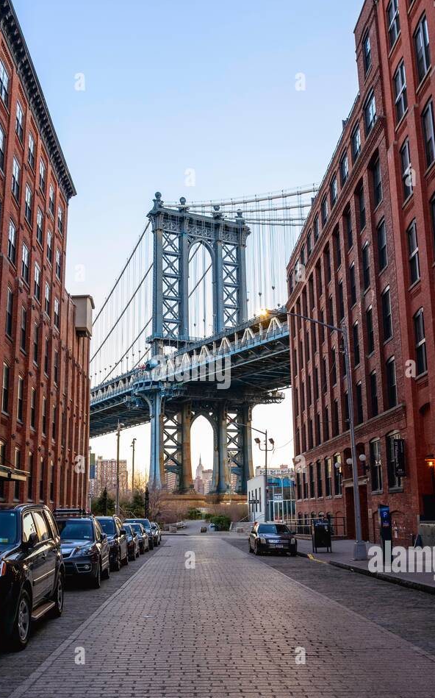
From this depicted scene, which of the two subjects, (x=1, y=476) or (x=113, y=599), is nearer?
(x=113, y=599)

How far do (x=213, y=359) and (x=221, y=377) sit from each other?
4335mm

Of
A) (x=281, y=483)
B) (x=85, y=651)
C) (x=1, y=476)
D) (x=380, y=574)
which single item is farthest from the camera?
(x=281, y=483)

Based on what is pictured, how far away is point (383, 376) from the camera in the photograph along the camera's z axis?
31842 mm

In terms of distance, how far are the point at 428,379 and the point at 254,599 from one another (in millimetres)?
15319

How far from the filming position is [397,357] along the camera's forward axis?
1171 inches

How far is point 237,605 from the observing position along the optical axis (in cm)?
1210

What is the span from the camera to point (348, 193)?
38.1m

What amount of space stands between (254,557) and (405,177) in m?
16.6

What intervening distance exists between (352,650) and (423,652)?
2.61 feet

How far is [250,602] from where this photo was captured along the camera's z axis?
1260 centimetres

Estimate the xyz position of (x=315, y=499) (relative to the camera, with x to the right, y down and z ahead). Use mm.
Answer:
(6603, 10108, 46700)

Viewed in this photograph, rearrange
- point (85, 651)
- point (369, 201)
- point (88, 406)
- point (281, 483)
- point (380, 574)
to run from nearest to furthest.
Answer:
point (85, 651), point (380, 574), point (369, 201), point (88, 406), point (281, 483)

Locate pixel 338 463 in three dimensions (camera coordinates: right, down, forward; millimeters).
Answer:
(6723, 6401, 38810)

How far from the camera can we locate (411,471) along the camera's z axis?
27080mm

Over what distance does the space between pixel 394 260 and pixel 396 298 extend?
1.63 m

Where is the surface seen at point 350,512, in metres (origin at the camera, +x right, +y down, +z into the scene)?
(7.05, 8.63, 36.67)

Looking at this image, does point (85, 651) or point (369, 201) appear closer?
point (85, 651)

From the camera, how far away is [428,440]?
87.2 feet

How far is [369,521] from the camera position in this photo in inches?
1294

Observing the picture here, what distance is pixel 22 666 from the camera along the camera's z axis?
23.7 feet

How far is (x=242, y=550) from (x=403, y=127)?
65.7 ft

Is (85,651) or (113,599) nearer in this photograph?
(85,651)
